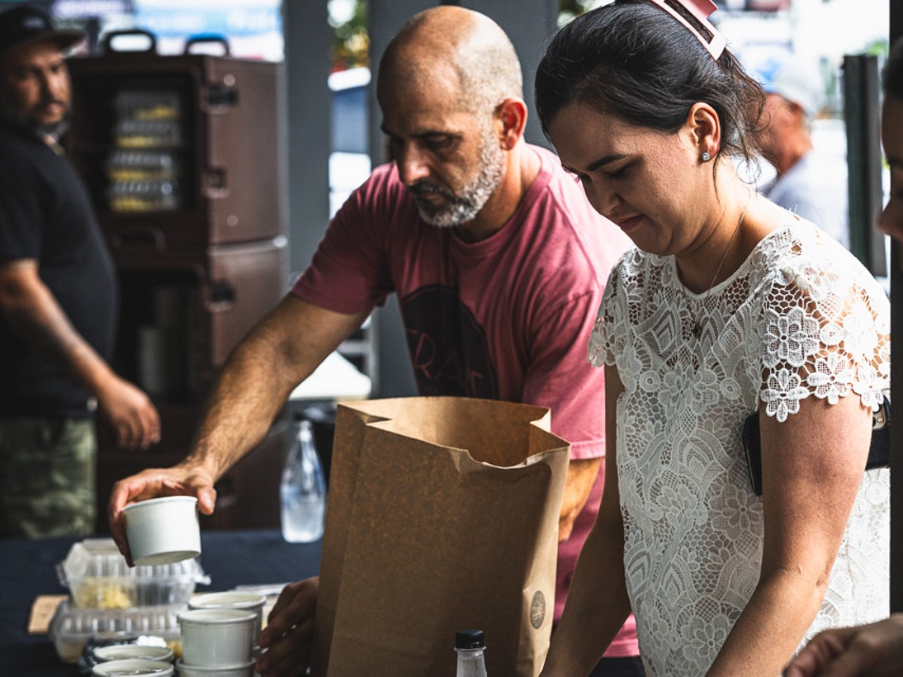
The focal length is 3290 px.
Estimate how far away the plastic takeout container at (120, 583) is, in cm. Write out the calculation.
Opposite edges: (57, 575), (208, 576)
Real span ≈ 18.5 cm
Span in the image = √((208 − 57)² + (576 − 575)²) = 151 px
Depth = focal length × real span / span in the image = 3290 × 18.5 / 151 = 403.1 cm
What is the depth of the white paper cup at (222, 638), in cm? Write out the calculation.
Opposite edges: (181, 637), (255, 637)
Real span ≈ 8.4 cm
Span in the image = 255 − 181 = 74 px
Depth = focal length × real span / span in the image = 3290 × 8.4 / 74 = 373.5 cm
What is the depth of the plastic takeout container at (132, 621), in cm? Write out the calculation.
Opposite edges: (49, 630), (180, 635)
Real span ≈ 15.8 cm
Span in the image = √((180 − 49)² + (635 − 630)²) = 131 px
Depth = focal length × real span / span in the image = 3290 × 15.8 / 131 = 396.8 cm
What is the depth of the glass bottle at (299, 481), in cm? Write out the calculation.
Opposite edges: (303, 419), (303, 543)
Real span ≈ 17.7 cm
Span in the image = 543 − 419 = 124 px
Depth = focal length × real span / span in the image = 3290 × 17.7 / 124 = 469.6 cm
